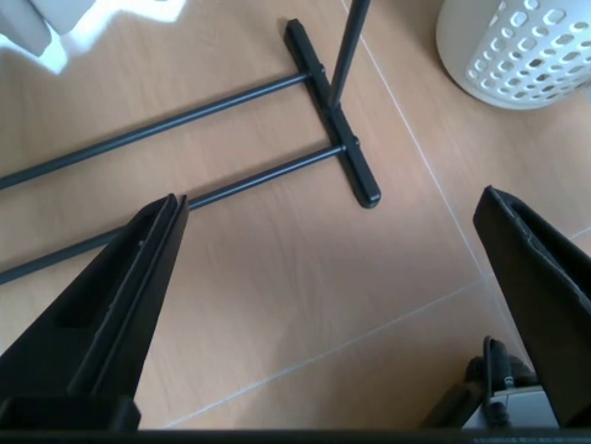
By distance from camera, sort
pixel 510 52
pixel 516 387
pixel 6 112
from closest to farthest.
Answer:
1. pixel 516 387
2. pixel 510 52
3. pixel 6 112

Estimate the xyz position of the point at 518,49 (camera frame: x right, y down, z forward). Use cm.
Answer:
(36.6, -28.0, 64.2)

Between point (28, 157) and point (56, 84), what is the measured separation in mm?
157

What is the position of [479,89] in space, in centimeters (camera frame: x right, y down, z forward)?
(36.8, -26.4, 78.8)

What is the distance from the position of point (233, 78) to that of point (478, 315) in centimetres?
66.5

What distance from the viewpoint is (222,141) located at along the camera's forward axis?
0.791 meters

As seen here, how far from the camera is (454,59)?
788mm

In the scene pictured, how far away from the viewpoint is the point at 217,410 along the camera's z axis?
69.1 cm

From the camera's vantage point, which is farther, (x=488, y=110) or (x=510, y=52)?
(x=488, y=110)

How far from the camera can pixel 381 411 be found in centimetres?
69.8

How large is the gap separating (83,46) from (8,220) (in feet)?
1.237

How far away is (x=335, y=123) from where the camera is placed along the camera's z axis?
2.540ft

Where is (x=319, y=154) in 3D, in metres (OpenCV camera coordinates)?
(0.048, -0.128, 0.767)

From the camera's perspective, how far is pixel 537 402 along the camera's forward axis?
480 mm

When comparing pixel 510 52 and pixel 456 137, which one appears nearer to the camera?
pixel 510 52

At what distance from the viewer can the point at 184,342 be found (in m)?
0.712

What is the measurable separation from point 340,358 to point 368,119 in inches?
18.44

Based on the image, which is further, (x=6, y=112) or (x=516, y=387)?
(x=6, y=112)

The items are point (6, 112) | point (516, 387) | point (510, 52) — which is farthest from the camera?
point (6, 112)

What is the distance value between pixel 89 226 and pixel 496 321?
0.778 metres

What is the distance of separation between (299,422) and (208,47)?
74.4 cm

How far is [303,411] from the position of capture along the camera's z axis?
2.280 feet

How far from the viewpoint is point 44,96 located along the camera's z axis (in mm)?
796
